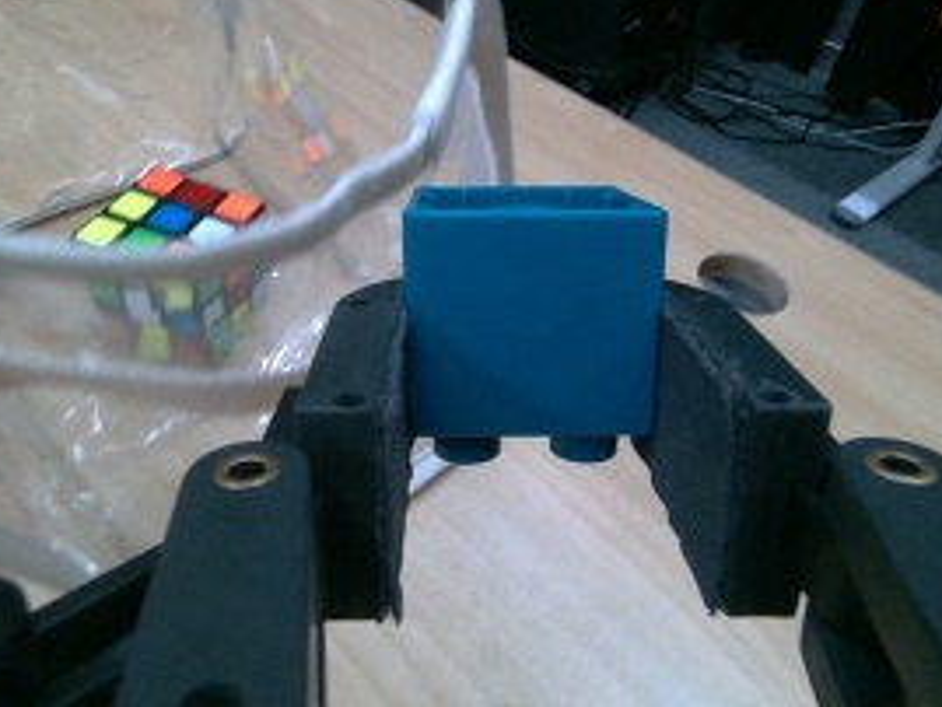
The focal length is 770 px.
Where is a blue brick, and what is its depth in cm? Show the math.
Location: (530, 260)
Edge pixels: (407, 323), (656, 323)
Span in the image = 656 − 407 = 249 px
True span ≈ 2.9 cm
Distance = focal length × true span ÷ span in the image = 770 × 2.9 ÷ 249 = 9.0 cm
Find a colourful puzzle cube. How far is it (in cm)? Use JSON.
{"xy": [169, 211], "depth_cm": 31.5}
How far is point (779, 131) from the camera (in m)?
1.90
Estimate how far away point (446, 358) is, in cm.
9.1
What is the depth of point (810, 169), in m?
1.79
